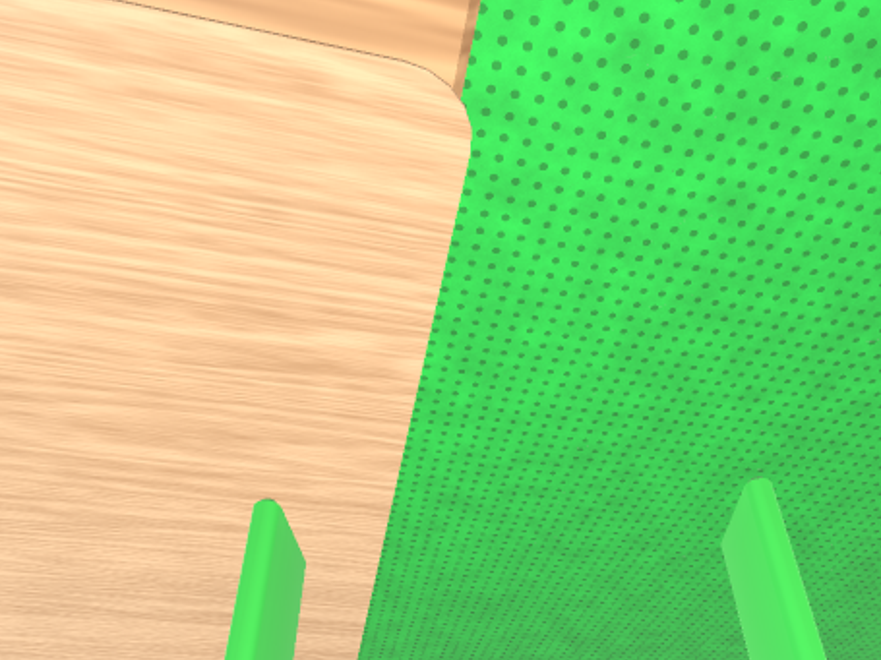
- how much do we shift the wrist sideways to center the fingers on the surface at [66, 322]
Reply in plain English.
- Best guess: 10.1 cm to the left.
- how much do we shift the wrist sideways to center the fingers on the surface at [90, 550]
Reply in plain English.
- Best guess: 14.1 cm to the left.
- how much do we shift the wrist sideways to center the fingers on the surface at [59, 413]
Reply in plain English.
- Best guess: 11.8 cm to the left.
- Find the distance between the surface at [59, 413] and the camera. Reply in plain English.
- Close to 20.6 cm.
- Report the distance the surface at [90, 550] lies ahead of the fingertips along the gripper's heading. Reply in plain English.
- 6.5 cm more.
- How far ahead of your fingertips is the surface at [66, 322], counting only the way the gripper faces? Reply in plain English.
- 6.3 cm forward.
